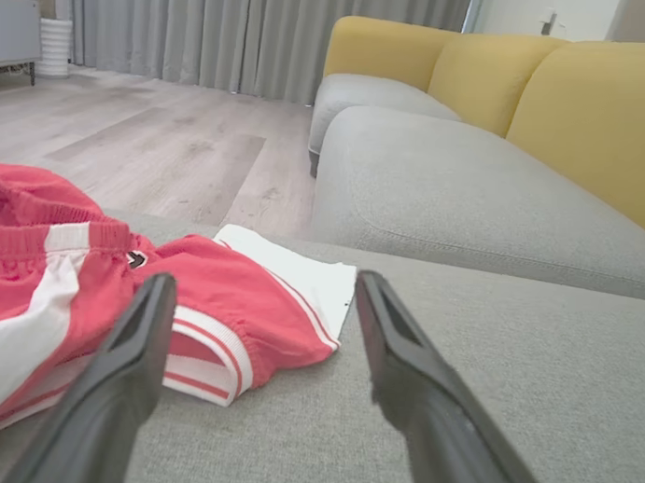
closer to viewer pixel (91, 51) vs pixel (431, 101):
pixel (431, 101)
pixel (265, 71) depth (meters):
3.56
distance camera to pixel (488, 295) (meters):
0.43
